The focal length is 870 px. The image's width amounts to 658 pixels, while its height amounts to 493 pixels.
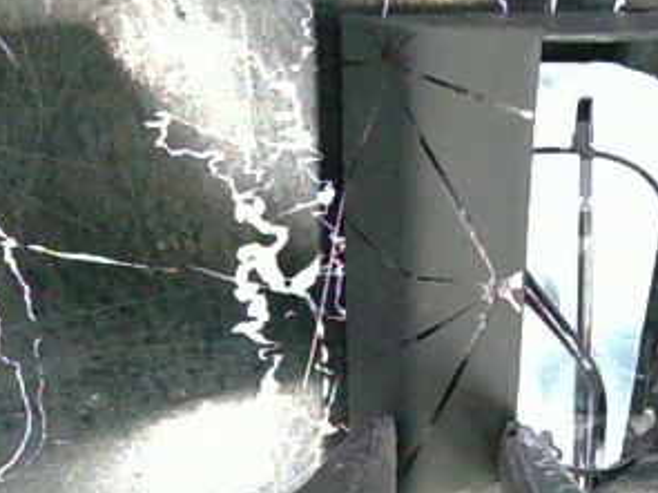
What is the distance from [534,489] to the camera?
0.344 ft

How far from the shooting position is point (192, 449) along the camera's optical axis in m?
0.16

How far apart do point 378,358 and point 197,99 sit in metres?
0.05

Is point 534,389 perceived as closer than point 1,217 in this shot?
No

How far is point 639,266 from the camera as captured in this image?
0.540ft

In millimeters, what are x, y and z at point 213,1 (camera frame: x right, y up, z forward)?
(-17, 36, 137)

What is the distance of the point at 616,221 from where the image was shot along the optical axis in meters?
0.16

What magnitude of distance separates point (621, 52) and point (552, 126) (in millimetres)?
22

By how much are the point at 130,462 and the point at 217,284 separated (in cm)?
3.5

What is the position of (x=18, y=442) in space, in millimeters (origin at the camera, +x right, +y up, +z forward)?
(-49, -32, 145)

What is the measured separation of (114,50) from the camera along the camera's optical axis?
0.13 metres

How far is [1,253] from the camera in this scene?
0.14 metres

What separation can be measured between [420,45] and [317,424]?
0.08m

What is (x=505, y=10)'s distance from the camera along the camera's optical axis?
6.12 inches

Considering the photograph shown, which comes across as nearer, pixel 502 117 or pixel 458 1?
pixel 502 117

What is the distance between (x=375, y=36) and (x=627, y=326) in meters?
0.08

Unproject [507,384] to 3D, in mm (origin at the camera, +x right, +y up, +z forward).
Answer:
(29, -23, 139)

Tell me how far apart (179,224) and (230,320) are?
0.76 inches

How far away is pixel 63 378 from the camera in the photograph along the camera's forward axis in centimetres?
14.4

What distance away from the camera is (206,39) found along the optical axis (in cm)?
13.8
